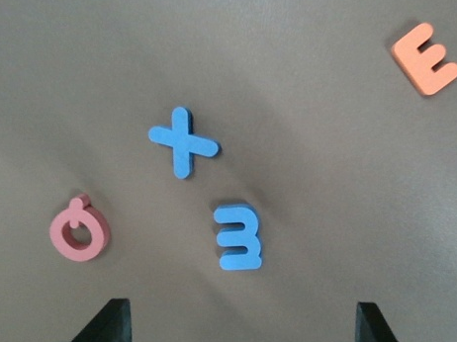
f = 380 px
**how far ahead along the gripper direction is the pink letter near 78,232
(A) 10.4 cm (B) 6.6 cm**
B

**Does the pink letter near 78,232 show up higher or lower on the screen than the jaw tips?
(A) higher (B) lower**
A

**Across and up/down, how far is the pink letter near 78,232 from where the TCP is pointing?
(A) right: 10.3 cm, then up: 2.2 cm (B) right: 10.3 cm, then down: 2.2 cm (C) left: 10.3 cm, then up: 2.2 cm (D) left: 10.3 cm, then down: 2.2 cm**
C

